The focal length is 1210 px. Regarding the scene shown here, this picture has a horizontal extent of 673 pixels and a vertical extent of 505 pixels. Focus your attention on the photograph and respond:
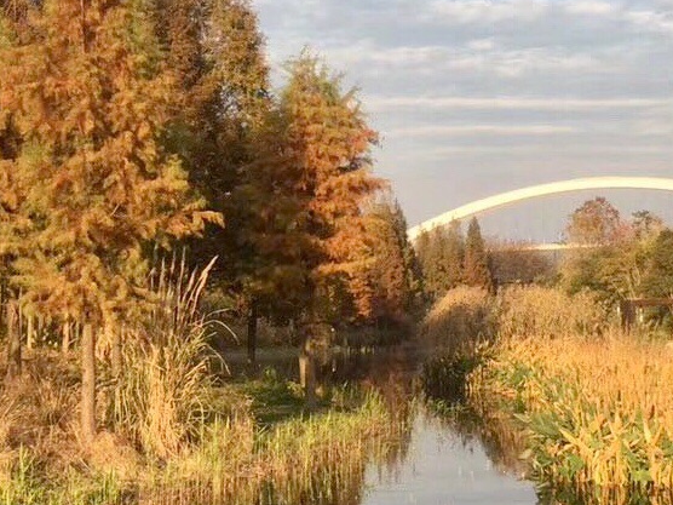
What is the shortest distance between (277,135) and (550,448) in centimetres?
847

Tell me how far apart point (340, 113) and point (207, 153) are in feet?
16.2

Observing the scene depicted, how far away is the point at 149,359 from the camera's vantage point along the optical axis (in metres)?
14.1

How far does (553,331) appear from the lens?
27.1 metres

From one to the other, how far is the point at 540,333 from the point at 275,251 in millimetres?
9108

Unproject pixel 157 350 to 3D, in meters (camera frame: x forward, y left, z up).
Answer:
(14.20, 2.08, -1.14)

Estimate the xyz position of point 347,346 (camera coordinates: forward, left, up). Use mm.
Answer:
(40629, -391, -3156)

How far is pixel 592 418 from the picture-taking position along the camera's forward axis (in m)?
13.3

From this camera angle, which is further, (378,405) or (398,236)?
(398,236)

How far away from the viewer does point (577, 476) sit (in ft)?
42.8

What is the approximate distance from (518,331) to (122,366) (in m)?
15.4

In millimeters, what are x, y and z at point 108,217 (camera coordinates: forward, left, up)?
(13026, 2440, 378)

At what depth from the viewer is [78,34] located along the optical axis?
12983 millimetres

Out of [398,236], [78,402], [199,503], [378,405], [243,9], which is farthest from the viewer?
[398,236]

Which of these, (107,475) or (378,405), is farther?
(378,405)

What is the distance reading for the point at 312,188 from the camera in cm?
2042

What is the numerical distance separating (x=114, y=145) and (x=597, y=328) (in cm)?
1547

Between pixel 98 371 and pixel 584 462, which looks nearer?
pixel 584 462

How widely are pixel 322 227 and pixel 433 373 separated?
30.9ft

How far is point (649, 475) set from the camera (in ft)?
40.6

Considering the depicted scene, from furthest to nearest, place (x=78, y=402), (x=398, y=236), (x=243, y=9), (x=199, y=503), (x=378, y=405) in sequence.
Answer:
(x=398, y=236), (x=243, y=9), (x=378, y=405), (x=78, y=402), (x=199, y=503)

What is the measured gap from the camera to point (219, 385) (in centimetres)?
1957

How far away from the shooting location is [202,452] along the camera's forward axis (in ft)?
44.3
